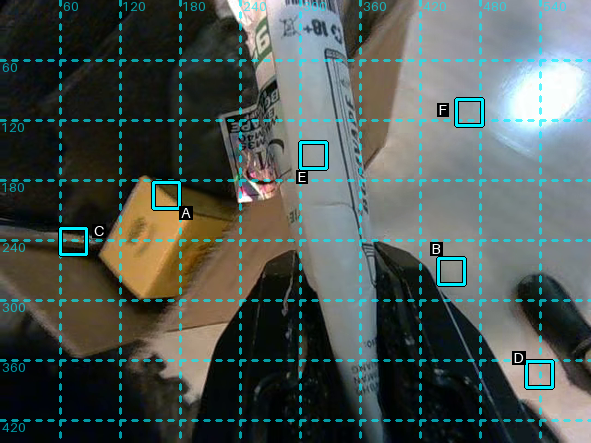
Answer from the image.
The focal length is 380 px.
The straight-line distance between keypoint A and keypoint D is 24.1 inches.
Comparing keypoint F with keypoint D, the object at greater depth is keypoint F.
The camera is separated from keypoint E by 2.6 inches.
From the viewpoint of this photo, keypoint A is 14.9 inches away.
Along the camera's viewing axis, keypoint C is 15.5 inches out.
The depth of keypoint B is 25.6 inches.
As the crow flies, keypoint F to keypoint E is 28.7 inches.
